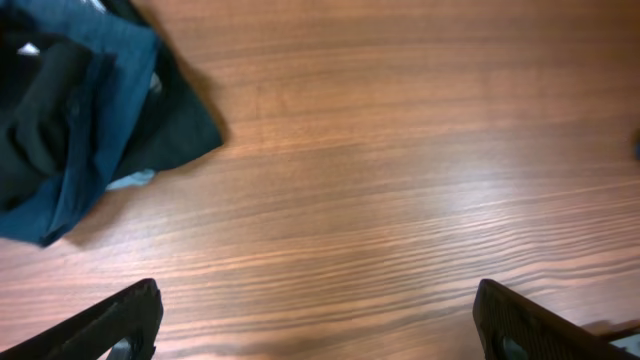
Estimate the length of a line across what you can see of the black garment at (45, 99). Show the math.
Real size: about 13.8 cm
Opposite edges: (45, 179), (46, 34)
Size in pixels = sqrt((46 - 45)^2 + (179 - 34)^2) = 145 px
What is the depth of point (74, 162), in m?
0.318
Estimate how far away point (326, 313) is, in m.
0.434
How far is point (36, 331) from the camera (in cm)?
37.5
